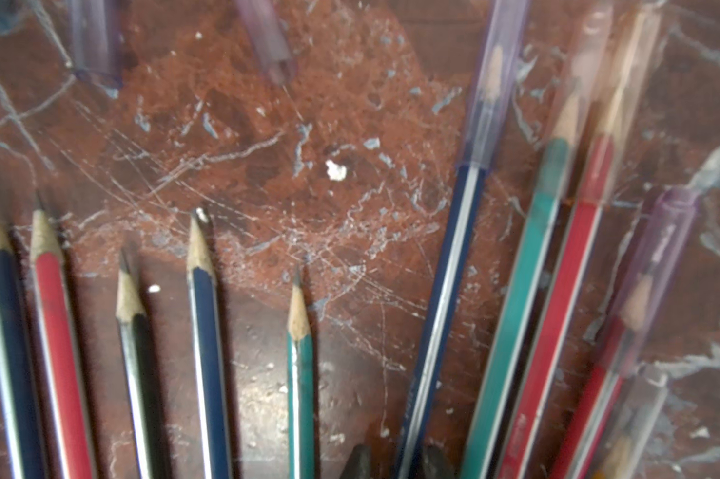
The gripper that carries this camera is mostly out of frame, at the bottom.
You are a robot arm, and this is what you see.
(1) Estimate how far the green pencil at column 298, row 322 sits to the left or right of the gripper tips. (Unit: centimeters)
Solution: left: 2.8 cm
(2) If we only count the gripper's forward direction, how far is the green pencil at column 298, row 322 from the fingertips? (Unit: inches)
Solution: 0.6 in
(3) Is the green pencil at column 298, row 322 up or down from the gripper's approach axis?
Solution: up
